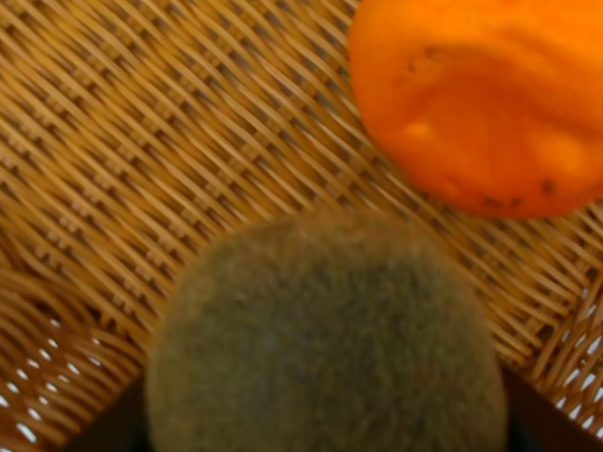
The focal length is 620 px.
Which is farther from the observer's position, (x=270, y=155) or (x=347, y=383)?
(x=270, y=155)

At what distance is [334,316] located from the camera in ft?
0.295

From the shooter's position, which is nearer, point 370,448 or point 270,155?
point 370,448

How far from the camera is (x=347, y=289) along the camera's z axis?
91mm

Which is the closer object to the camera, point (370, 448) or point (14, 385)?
point (370, 448)

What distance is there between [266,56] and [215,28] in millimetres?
16

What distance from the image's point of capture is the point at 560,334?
186 mm

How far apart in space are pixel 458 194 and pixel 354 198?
4.1 centimetres

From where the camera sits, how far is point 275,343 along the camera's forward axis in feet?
0.296

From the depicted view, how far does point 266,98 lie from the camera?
175 mm

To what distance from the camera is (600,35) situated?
0.109 metres

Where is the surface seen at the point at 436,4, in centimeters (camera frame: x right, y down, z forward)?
(2.5, -4.1, 11.5)

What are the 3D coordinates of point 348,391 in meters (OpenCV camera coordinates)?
(0.007, 0.024, 0.089)

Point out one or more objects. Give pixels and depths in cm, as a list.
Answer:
- kiwi (327, 344): 8.9 cm

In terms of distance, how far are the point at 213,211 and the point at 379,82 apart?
66 millimetres

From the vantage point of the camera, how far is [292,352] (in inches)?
3.53

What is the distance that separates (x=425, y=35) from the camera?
0.385ft

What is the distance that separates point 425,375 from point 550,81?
6.0 centimetres
